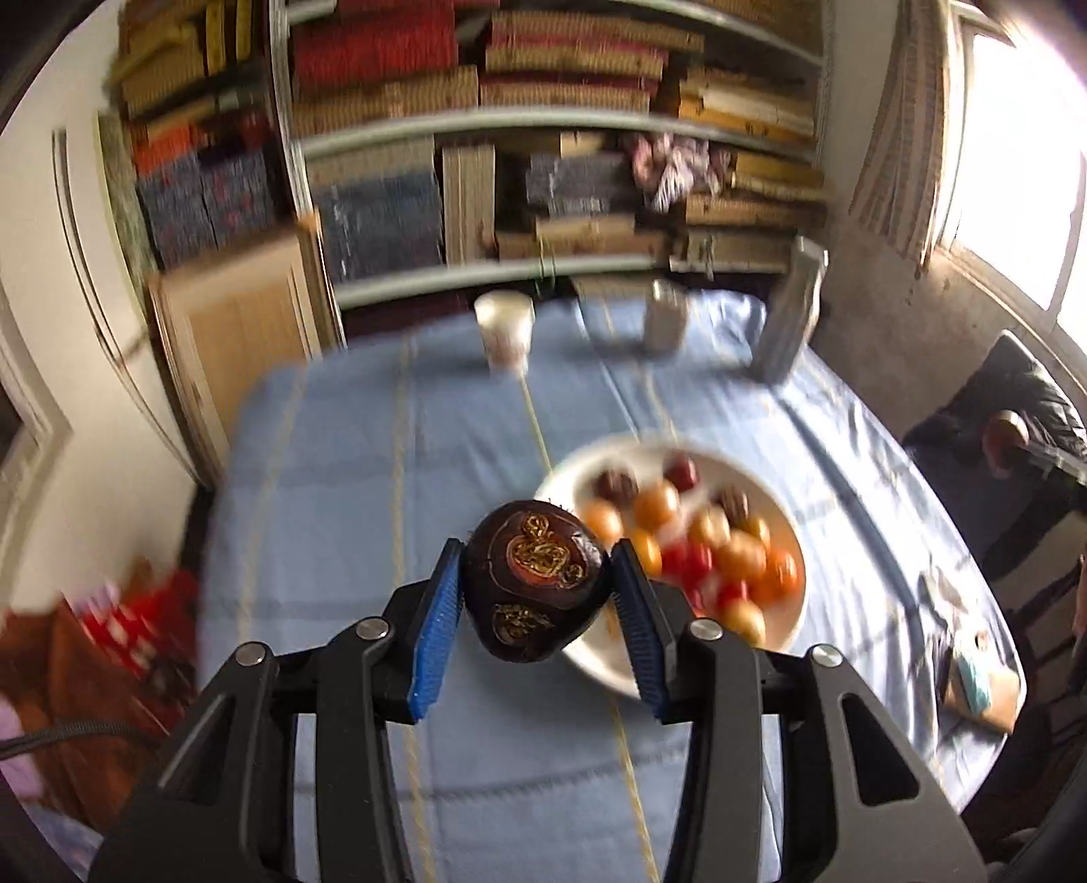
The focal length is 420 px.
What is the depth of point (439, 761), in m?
0.240
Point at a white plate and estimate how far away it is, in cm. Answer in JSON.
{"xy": [598, 654], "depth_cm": 28.8}
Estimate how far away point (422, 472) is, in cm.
43.0
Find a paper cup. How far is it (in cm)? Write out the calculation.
Position in the image: (503, 314)
Edges: (479, 327), (530, 334)
Size in pixels = sqrt((530 - 479)**2 + (334 - 327)**2) = 51 px
Actual size ~ 6.4 cm
Distance from the camera = focal length * actual size / size in pixels = 420 * 6.4 / 51 = 52.7 cm
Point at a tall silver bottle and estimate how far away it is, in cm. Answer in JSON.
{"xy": [794, 299], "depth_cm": 44.8}
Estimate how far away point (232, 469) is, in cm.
41.2
